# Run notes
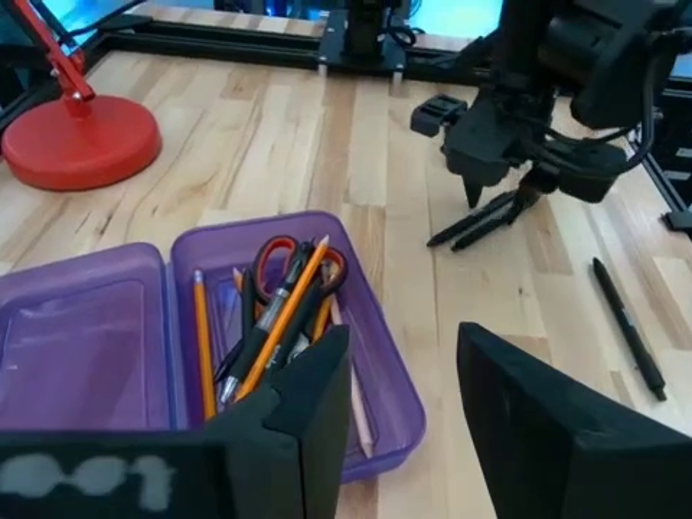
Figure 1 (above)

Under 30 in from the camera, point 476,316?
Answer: yes
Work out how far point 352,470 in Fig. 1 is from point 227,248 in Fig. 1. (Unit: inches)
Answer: approx. 8.3 in
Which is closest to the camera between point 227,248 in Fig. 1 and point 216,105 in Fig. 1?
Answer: point 227,248 in Fig. 1
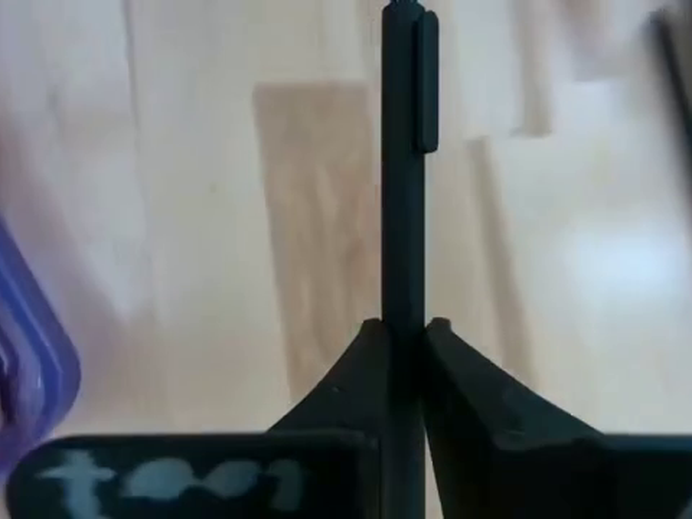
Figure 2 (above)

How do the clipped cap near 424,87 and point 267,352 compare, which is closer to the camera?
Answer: the clipped cap near 424,87
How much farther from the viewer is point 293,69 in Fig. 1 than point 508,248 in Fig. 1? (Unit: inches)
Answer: approx. 9.5 in
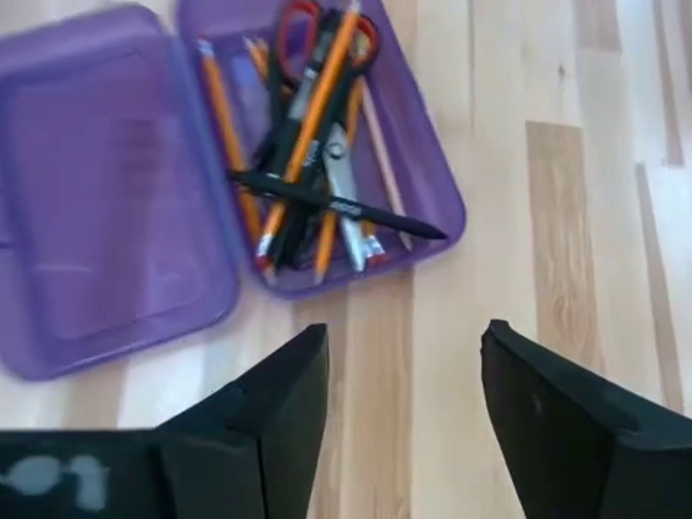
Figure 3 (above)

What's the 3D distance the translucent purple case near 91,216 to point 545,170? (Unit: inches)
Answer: approx. 12.5 in
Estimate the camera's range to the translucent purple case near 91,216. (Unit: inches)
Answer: approx. 11.9 in
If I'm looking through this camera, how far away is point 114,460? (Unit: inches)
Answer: approx. 1.4 in
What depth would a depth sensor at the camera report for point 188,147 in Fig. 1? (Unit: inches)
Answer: approx. 20.8 in
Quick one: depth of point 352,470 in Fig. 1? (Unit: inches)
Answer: approx. 10.3 in
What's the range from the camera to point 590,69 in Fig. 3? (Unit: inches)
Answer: approx. 14.7 in
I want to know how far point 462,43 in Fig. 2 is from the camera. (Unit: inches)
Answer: approx. 8.2 in
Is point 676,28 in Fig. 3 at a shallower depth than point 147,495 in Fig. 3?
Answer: no
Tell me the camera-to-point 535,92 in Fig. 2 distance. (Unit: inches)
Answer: approx. 8.5 in
